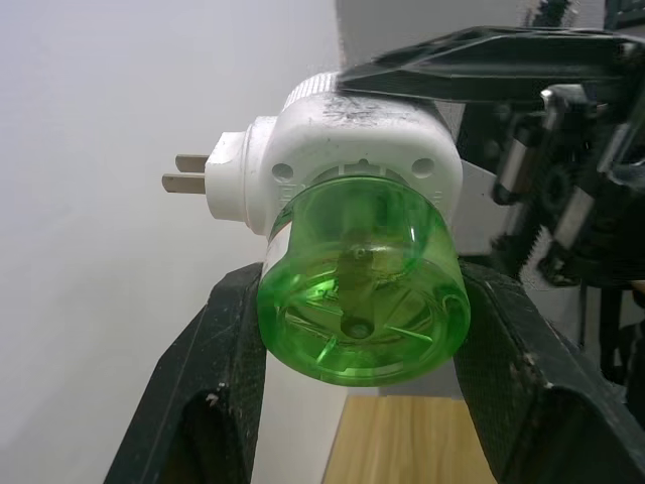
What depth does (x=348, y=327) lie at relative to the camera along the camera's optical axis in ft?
0.249

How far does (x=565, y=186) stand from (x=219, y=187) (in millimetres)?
93

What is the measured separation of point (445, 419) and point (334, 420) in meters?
0.135

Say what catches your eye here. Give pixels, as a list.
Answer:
- plug prongs [187,173]

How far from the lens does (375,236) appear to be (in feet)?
0.229

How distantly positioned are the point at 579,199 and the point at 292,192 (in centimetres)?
7.8

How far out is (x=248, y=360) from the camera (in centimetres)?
6.9

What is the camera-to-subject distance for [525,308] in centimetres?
6.9

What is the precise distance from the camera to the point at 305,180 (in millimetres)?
90

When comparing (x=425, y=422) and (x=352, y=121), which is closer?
(x=352, y=121)

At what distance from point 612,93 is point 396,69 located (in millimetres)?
53

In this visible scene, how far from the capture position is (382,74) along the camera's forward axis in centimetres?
9.1

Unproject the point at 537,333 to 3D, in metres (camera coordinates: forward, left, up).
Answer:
(0.064, -0.035, -0.015)

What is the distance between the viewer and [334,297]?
7.2cm

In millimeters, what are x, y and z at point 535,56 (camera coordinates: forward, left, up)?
(92, -50, 43)

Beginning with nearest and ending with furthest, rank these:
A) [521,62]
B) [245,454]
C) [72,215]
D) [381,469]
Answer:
[245,454], [521,62], [72,215], [381,469]

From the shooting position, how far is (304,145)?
86mm

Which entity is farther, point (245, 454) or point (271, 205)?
point (271, 205)
